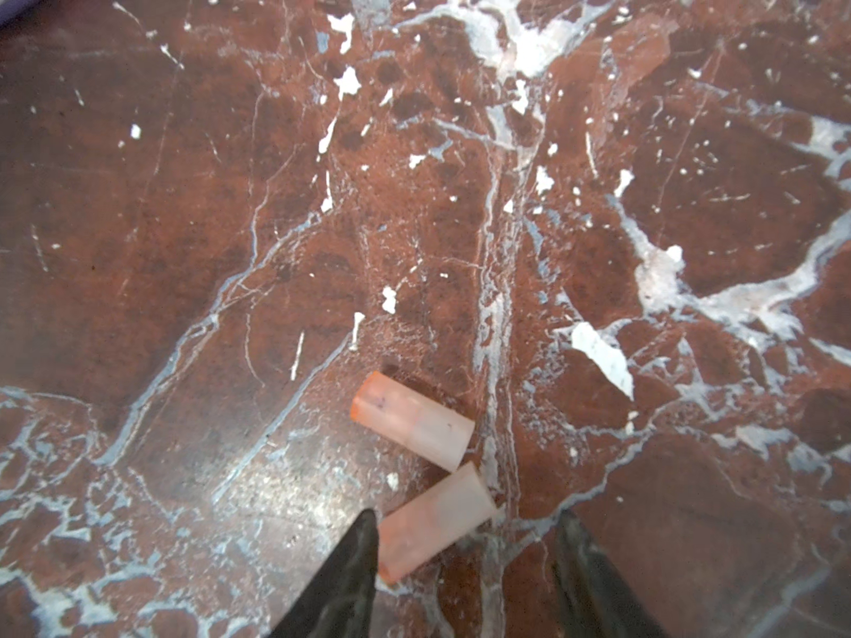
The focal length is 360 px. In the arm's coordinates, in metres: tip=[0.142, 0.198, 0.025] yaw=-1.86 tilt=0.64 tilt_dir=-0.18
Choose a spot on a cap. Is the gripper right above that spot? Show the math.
Cap: at (433, 519)
Going straight down, the gripper lands at: (461, 510)
Gap right in the image ≈ -0.009 m
Gap up in the image ≈ -0.003 m
Image right, in the arm's axes = (cos(yaw), sin(yaw)) = (cos(-1.86), sin(-1.86)) = (-0.285, -0.958)
Image up, in the arm's axes = (-sin(yaw), cos(yaw)) = (0.958, -0.285)
Move = gap right · image right + gap up · image up = -0.009 · (-0.285, -0.958) + (-0.003) · (0.958, -0.285) = (0.000, 0.009) m
Target = tip + move = (0.142, 0.198) + (0.000, 0.009) = (0.142, 0.207) m
Distance to move = √(0.000² + 0.009²) = 0.009 m
Lined up (within 0.02 m)? 0.009 < 0.02, so yes
